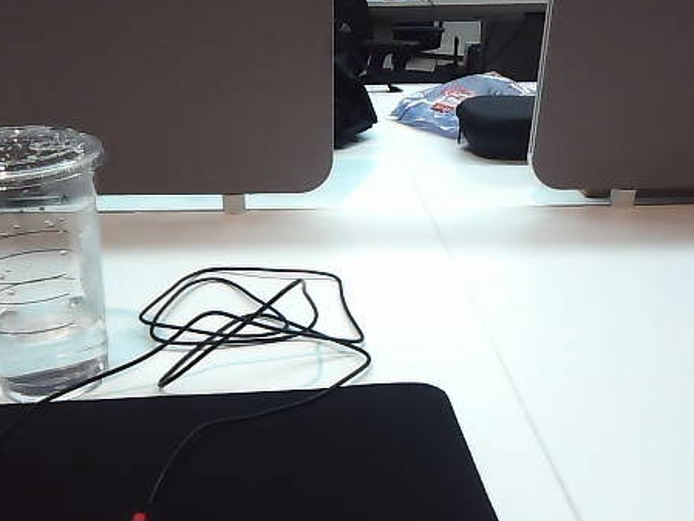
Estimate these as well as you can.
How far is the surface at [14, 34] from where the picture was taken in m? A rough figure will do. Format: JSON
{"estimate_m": 0.63}
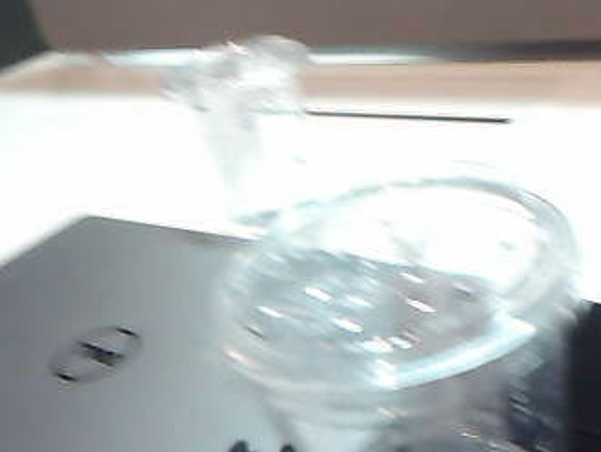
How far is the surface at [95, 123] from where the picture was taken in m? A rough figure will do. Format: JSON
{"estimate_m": 0.87}
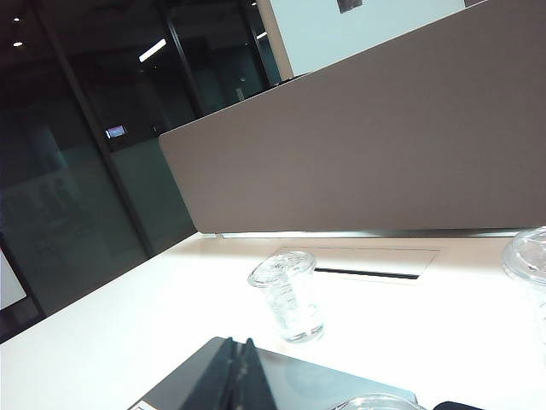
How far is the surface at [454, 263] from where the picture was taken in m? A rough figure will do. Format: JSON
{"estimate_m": 0.59}
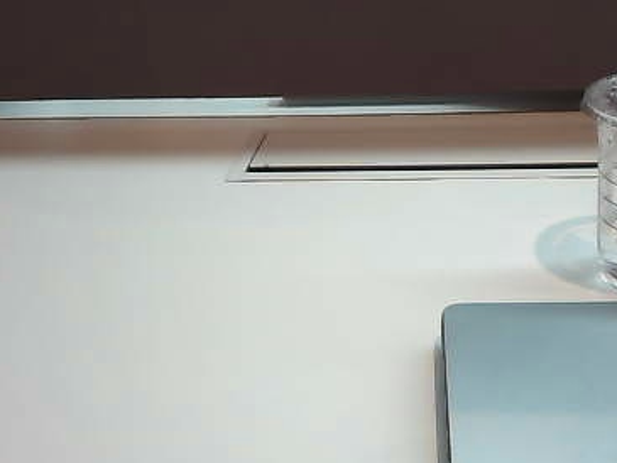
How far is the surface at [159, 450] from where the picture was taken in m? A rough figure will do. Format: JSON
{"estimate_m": 0.34}
